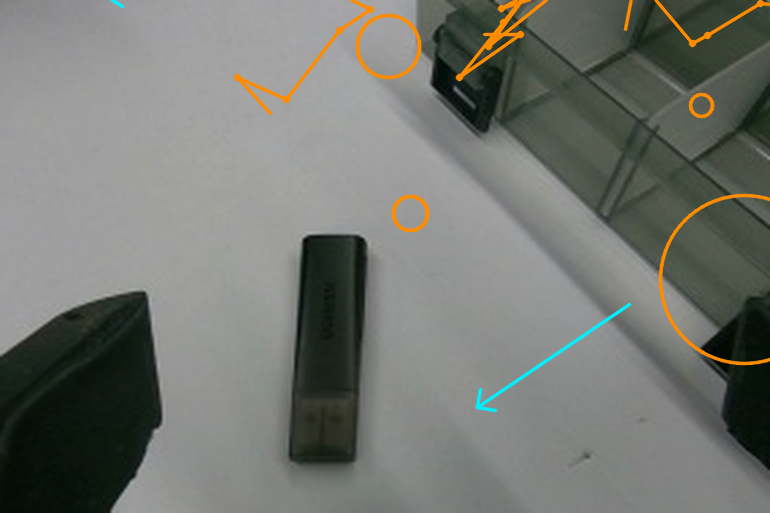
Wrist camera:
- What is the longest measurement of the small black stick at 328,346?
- 6.0 centimetres
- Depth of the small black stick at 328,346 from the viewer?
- 15.0 centimetres
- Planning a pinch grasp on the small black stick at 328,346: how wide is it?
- 1.7 centimetres
